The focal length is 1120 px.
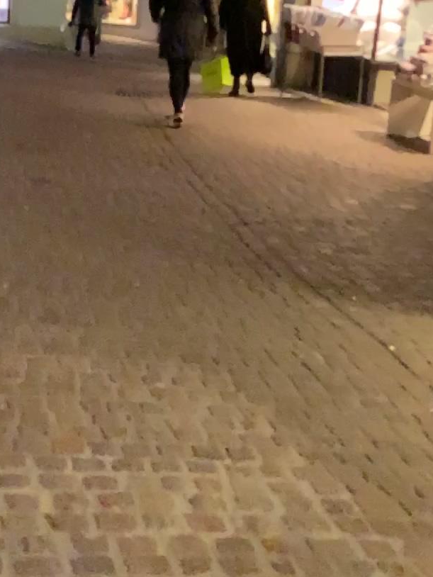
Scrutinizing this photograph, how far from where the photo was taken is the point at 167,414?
337 cm

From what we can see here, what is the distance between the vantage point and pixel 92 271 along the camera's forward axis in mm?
4661

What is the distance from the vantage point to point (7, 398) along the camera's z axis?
10.9ft

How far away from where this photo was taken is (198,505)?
9.27 feet

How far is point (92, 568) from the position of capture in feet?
8.07

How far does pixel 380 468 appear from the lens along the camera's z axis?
3.19 meters

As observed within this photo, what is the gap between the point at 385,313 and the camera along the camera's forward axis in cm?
458
